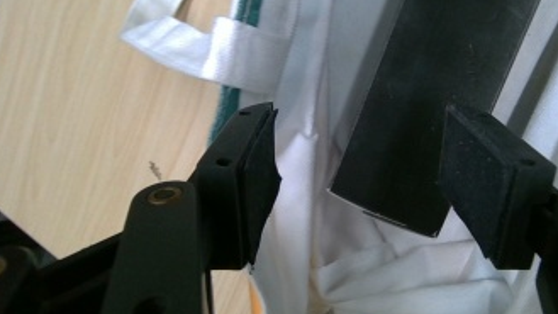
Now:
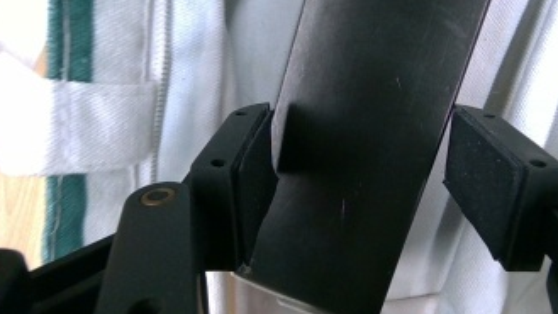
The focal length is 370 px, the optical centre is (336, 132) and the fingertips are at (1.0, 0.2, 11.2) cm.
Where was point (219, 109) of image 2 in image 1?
[322, 66]
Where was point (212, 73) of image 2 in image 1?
[322, 39]
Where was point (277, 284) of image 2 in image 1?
[357, 195]
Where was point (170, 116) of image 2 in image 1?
[288, 66]
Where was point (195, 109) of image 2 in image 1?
[307, 63]
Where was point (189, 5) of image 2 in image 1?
out of view
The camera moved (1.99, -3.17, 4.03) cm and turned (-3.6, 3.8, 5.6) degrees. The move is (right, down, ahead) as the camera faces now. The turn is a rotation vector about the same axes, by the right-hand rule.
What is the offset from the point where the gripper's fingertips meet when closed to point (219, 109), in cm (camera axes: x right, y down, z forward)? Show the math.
Match in image 1: (322, 66)
Lens distortion: small
Corrected for the turn = (322, 66) rotated by (3.6, -3.8, -5.6) degrees = (289, 44)
Disparity in x = 289 − 219 = 70 px
Pixels from centre = 289 − 336 = -47 px
Depth = (focal length × move right − pixels from centre × move ahead) ÷ disparity = (370 × 1.99 − (-47) × 4.03) ÷ 70 = (736.3 − (-189.41)) ÷ 70 = 925.71 ÷ 70 = 13.2 cm
Right of the camera = (x − centre x) × depth ÷ focal length = (219 − 336) × 13.2 ÷ 370 = -4.2 cm
Down from the camera = (y − centre y) × depth ÷ focal length = (109 − 132) × 13.2 ÷ 370 = -0.8 cm
From the fingertips = (right, down, depth) − fingertips = (-4.2, -0.8, 13.2) − (1.0, 0.2, 11.2) = (-5.2, -1.0, 2.0) cm
Between the fingers? no
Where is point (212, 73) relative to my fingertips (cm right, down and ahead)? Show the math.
Match in image 1: (322, 39)
Lens distortion: small
Corrected for the turn = (322, 39) rotated by (3.6, -3.8, -5.6) degrees = (286, 16)
Disparity in x = 286 − 212 = 74 px
Pixels from centre = 286 − 336 = -50 px
Depth = (focal length × move right − pixels from centre × move ahead) ÷ disparity = (370 × 1.99 − (-50) × 4.03) ÷ 74 = (736.3 − (-201.5)) ÷ 74 = 937.8 ÷ 74 = 12.7 cm
Right of the camera = (x − centre x) × depth ÷ focal length = (212 − 336) × 12.7 ÷ 370 = -4.3 cm
Down from the camera = (y − centre y) × depth ÷ focal length = (73 − 132) × 12.7 ÷ 370 = -2.0 cm
From the fingertips = (right, down, depth) − fingertips = (-4.3, -2.0, 12.7) − (1.0, 0.2, 11.2) = (-5.3, -2.2, 1.5) cm
Between the fingers? no
